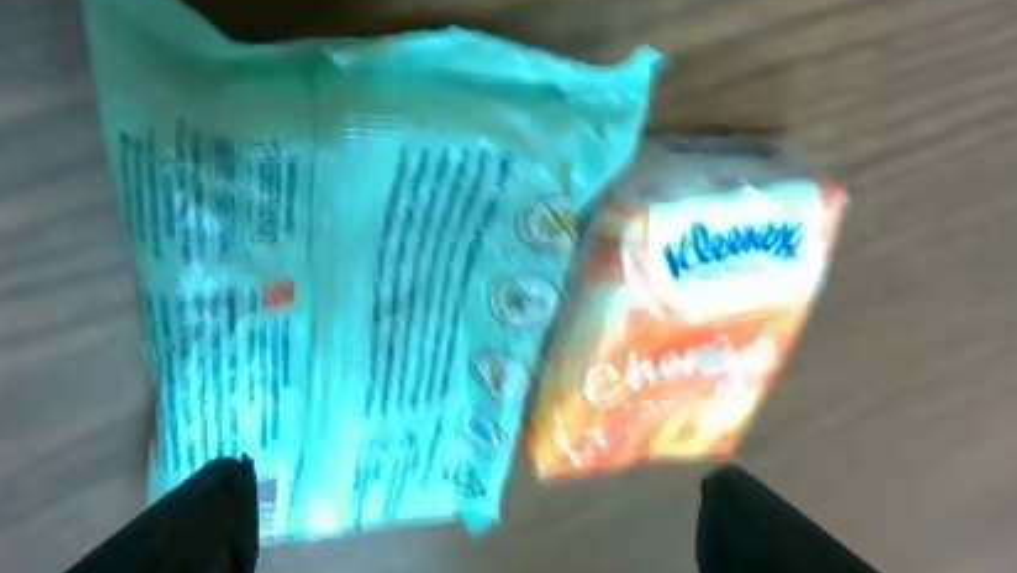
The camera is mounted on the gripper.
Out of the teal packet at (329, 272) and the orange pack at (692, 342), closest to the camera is the teal packet.
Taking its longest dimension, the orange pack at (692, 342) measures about 77 mm.
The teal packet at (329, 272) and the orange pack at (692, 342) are 75 mm apart.
